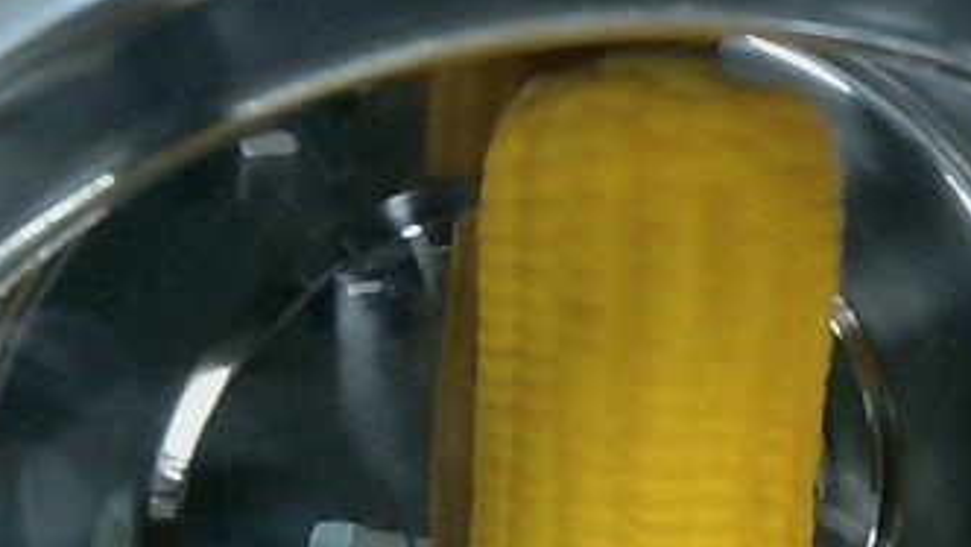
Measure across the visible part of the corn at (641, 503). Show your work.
True size ≈ 4.5 cm
Opposite edges: (471, 498), (810, 508)
Apparent size = √((810 − 471)² + (508 − 498)²) = 339 px
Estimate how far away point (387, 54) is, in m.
0.127
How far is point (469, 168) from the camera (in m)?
0.183
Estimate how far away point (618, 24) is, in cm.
13.2
